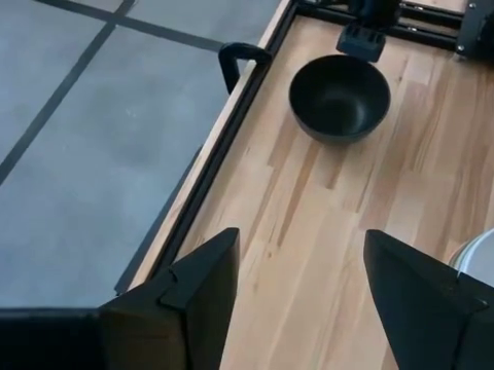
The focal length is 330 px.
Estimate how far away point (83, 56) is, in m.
1.834
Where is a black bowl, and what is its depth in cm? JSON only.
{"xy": [339, 98], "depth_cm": 55.6}
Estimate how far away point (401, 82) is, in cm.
59.2
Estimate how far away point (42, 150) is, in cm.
161.5
